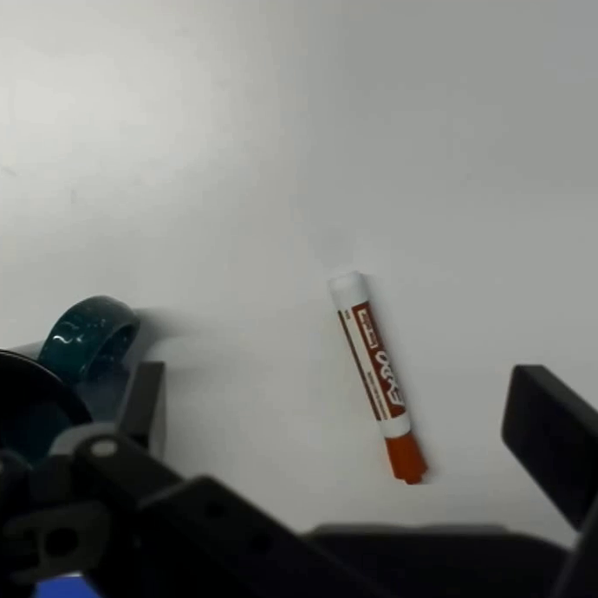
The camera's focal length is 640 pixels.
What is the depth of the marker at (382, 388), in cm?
35.1
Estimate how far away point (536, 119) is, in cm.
33.2
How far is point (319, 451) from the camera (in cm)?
36.5
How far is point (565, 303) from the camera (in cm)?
33.8
